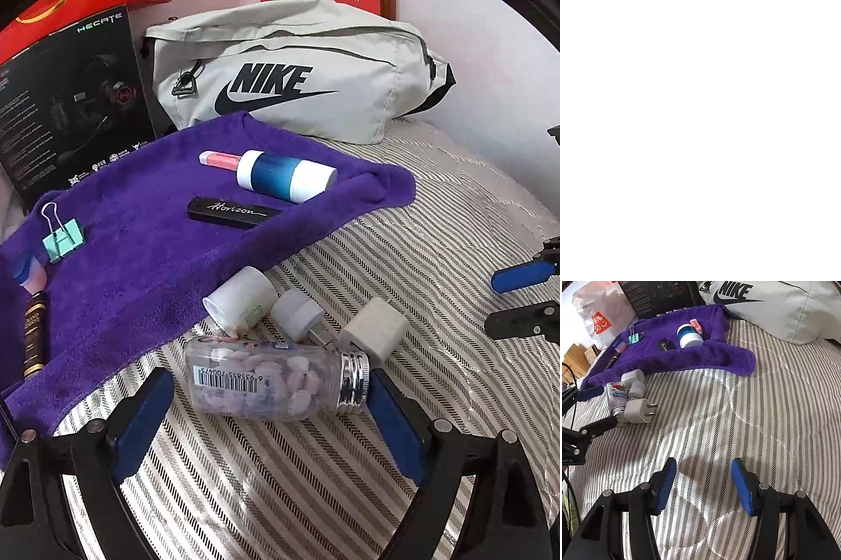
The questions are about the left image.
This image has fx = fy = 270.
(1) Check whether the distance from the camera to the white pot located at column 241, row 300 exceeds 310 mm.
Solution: No
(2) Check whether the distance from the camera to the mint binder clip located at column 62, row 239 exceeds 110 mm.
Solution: Yes
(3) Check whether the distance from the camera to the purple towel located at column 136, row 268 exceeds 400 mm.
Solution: No
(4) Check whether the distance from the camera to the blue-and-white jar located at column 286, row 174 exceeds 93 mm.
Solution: Yes
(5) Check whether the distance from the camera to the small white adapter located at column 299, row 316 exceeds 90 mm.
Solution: Yes
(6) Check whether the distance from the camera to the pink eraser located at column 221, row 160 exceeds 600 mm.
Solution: No
